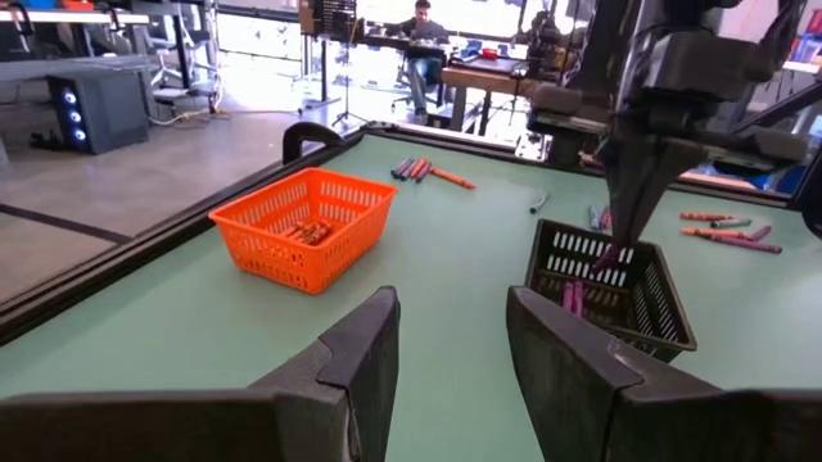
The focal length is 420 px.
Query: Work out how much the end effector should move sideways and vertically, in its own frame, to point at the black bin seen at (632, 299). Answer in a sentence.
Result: To line the gripper up with the black bin seen at (632, 299) in its own frame, it should move 7.6 inches right and 5.3 inches down.
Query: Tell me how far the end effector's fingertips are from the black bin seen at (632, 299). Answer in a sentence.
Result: From the fingertips, the distance to the black bin comes to 13.5 inches.
